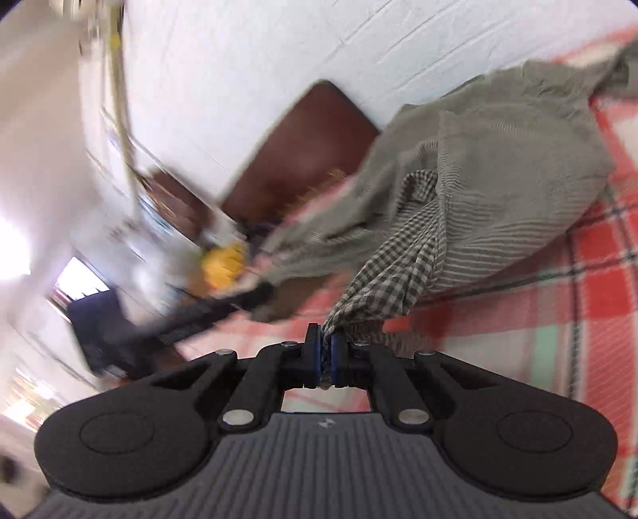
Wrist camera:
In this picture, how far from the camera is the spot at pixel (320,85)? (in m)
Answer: 0.607 metres
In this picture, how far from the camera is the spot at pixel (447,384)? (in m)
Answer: 0.066 metres
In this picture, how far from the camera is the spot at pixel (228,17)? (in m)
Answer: 0.533 metres
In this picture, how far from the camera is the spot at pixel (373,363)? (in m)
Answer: 0.084 metres
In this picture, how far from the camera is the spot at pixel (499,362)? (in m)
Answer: 0.158 metres
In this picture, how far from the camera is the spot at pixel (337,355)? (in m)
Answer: 0.095 metres
